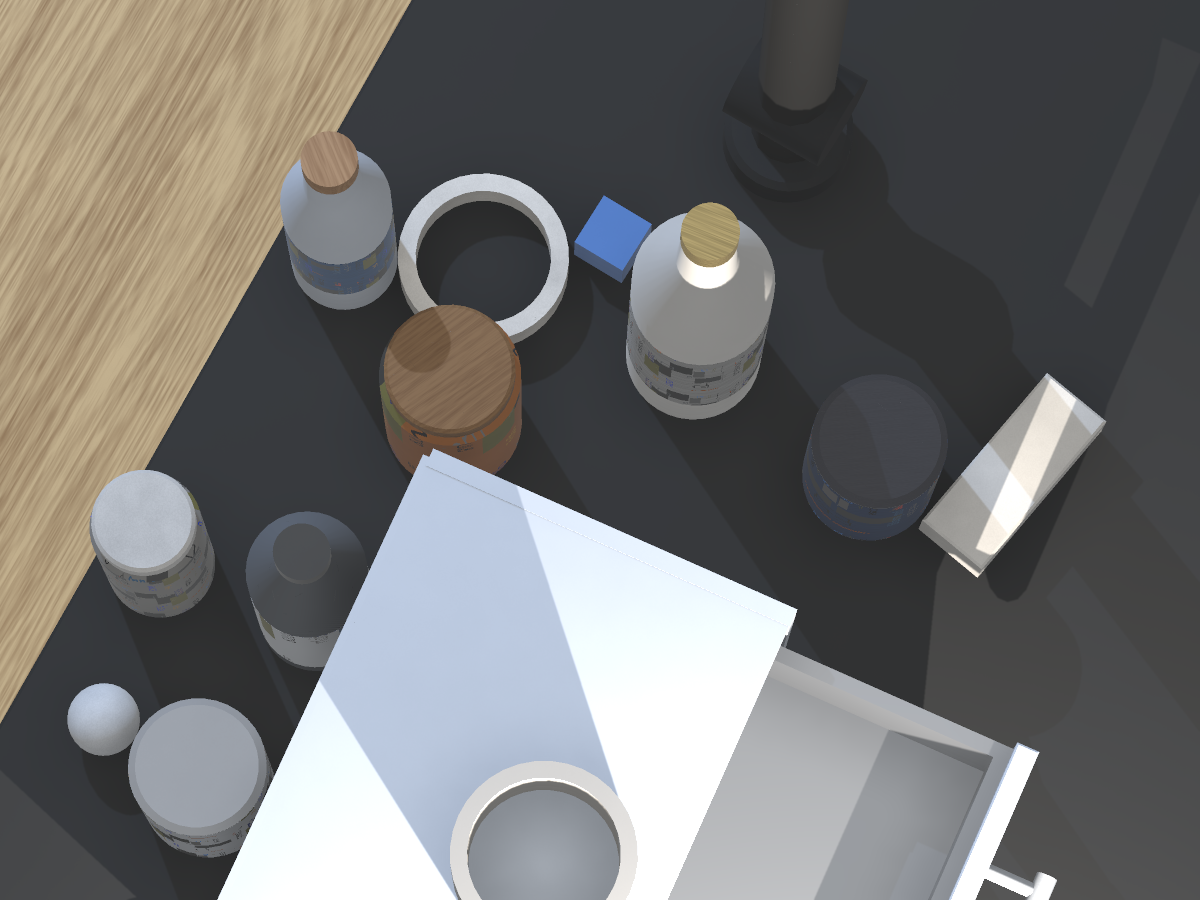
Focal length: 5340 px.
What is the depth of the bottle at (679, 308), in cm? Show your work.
Real span ≈ 7.4 cm
Opposite edges: (629, 304), (769, 317)
Apparent span = √((769 - 629)² + (317 - 304)²) = 141 px
Distance from the camera = focal length × real span / apparent span = 5340 × 7.4 / 141 = 280.3 cm
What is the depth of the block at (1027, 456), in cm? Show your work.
Real span ≈ 11.3 cm
Opposite edges: (947, 551), (1077, 398)
Apparent span = √((1077 - 947)² + (551 - 398)²) = 201 px
Distance from the camera = focal length × real span / apparent span = 5340 × 11.3 / 201 = 300.2 cm
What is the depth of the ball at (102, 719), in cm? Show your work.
Real span ≈ 3.9 cm
Opposite edges: (78, 744), (129, 694)
Apparent span = √((129 - 78)² + (744 - 694)²) = 71 px
Distance from the camera = focal length × real span / apparent span = 5340 × 3.9 / 71 = 293.3 cm
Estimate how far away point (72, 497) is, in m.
3.79
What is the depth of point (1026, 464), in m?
2.97
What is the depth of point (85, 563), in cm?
378.6
